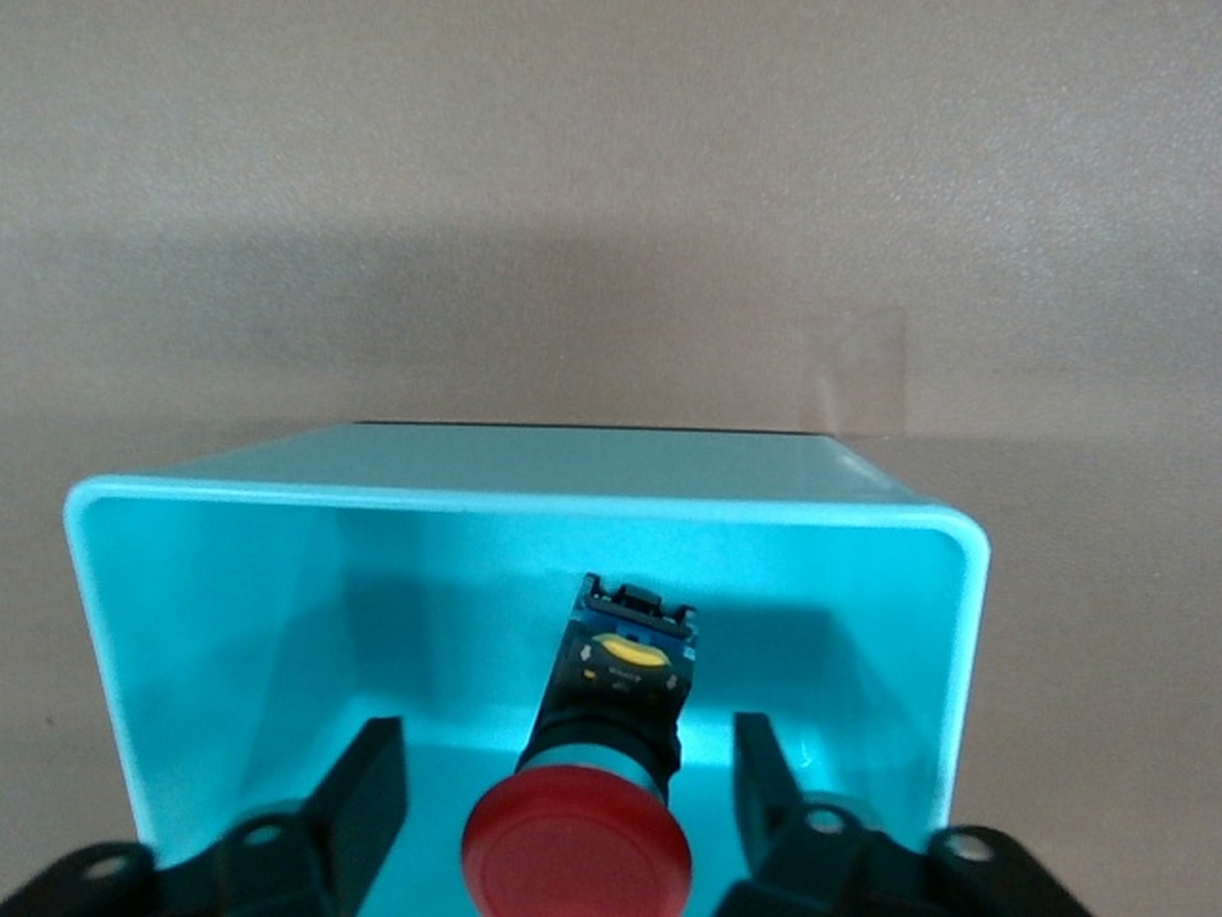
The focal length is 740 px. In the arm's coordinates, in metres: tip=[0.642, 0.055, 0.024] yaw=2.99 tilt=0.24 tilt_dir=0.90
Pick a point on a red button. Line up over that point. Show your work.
Red button: at (577, 853)
Going straight down, the gripper lands at: (593, 662)
Offset right in the image: about 0.010 m (measured in the arm's xy plane; from this camera angle, the point appears left of the landing spot)
Offset up in the image: about 0.016 m (measured in the arm's xy plane; from this camera angle, the point appears below the landing spot)
Image right, in the arm's axes = (cos(yaw), sin(yaw)) = (cos(2.99), sin(2.99)) = (-0.989, 0.151)
Image up, in the arm's axes = (-sin(yaw), cos(yaw)) = (-0.151, -0.989)
Move = offset right * image right + offset up * image up = 0.010 * (-0.989, 0.151) + 0.016 * (-0.151, -0.989) = (-0.012, -0.014) m
Target = tip + move = (0.642, 0.055) + (-0.012, -0.014) = (0.630, 0.041) m
Length of the move = sqrt((-0.012)^2 + (-0.014)^2) = 0.018 m
Lined up already (within 0.02 m)? 0.018 < 0.02, so yes
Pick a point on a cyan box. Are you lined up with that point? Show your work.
Cyan box: at (518, 493)
Going straight down, the gripper lands at: (593, 662)
Offset right in the image: about -0.001 m
Offset up in the image: about 0.071 m
Image right, in the arm's axes = (cos(yaw), sin(yaw)) = (cos(2.99), sin(2.99)) = (-0.989, 0.151)
Image up, in the arm's axes = (-sin(yaw), cos(yaw)) = (-0.151, -0.989)
Move = offset right * image right + offset up * image up = -0.001 * (-0.989, 0.151) + 0.071 * (-0.151, -0.989) = (-0.010, -0.070) m
Target = tip + move = (0.642, 0.055) + (-0.010, -0.070) = (0.632, -0.015) m
Length of the move = sqrt((-0.010)^2 + (-0.070)^2) = 0.071 m
Lined up (within 0.02 m)? 0.071 >= 0.02, so no
